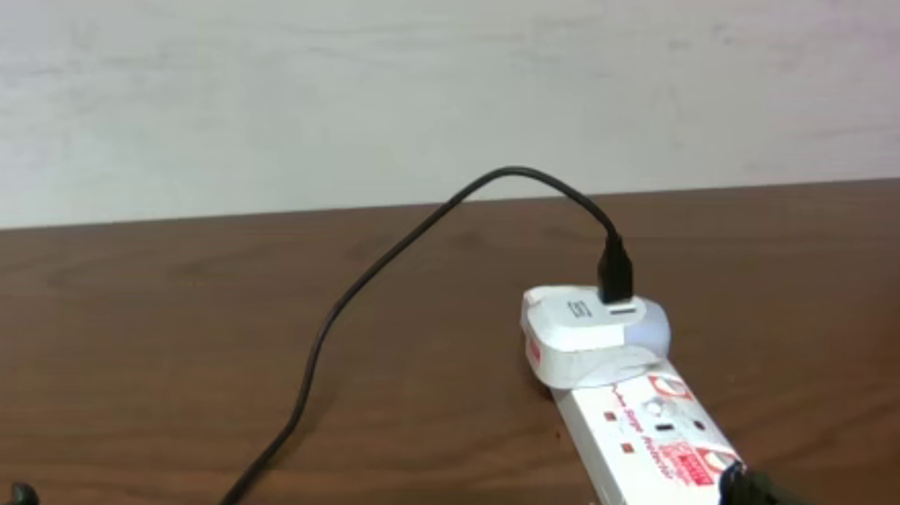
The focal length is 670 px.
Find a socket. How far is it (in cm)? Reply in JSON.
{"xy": [651, 456], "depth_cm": 29.6}
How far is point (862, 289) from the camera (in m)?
0.456
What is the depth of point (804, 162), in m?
0.611
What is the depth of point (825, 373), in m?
0.380
